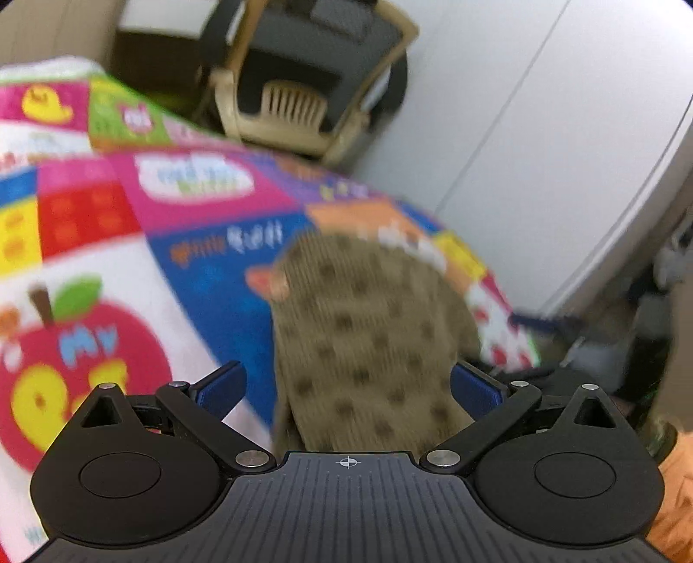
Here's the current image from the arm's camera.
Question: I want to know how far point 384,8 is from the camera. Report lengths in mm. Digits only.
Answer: 578

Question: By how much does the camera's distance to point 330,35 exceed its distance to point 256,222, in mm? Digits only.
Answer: 348

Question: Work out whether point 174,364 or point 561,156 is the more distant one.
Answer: point 561,156

